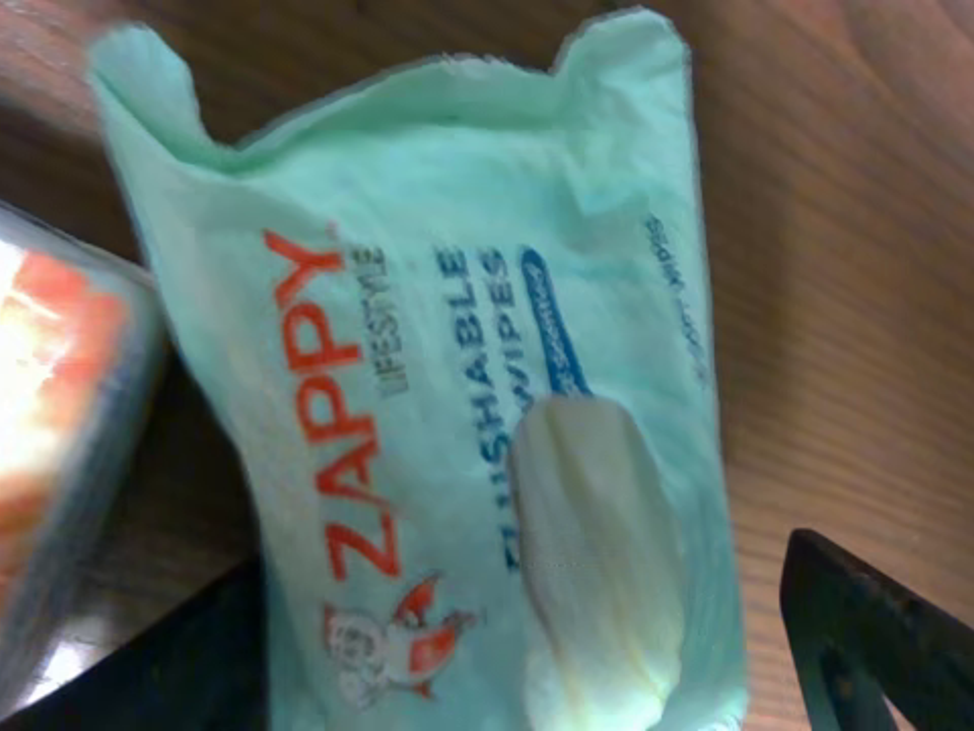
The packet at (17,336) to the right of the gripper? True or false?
False
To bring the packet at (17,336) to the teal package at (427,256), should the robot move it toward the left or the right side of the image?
Right
